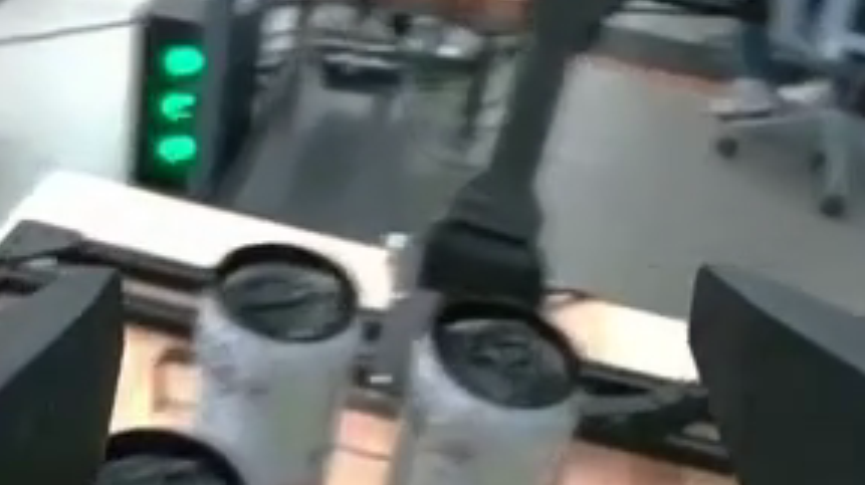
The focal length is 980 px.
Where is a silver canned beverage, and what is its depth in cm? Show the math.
Location: (492, 362)
Edges: (404, 406), (571, 435)
Size in pixels = sqrt((571 - 404)**2 + (435 - 406)**2) = 169 px
Actual size ~ 5.5 cm
Distance from the camera = focal length * actual size / size in pixels = 980 * 5.5 / 169 = 31.9 cm
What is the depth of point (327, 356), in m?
0.324
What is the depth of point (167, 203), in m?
0.910
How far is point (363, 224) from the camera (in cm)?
215.5
